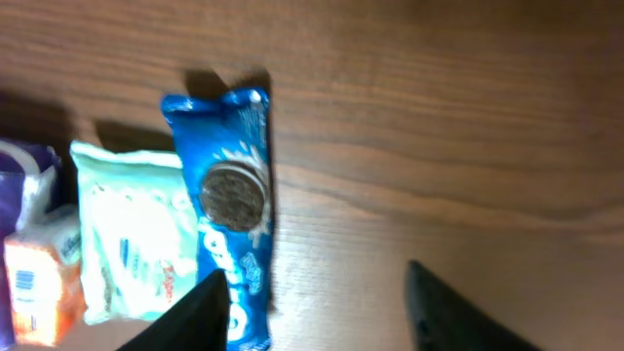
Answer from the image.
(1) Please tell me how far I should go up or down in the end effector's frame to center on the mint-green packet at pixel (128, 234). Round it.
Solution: 4 cm down
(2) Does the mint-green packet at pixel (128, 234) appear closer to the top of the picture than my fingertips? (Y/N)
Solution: Y
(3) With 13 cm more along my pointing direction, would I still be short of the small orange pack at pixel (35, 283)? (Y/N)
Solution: N
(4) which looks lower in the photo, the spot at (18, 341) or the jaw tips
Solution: the spot at (18, 341)
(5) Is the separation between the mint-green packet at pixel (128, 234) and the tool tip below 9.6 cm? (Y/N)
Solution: N
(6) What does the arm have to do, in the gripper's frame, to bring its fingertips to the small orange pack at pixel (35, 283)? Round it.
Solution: 16 cm to the left / 6 cm down / 7 cm forward
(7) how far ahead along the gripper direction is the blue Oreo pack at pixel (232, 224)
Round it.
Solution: 8 cm
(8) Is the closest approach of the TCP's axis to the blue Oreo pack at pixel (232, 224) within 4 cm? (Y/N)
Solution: N
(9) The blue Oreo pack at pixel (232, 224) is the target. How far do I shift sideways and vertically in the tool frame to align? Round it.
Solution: 4 cm to the left / 3 cm down
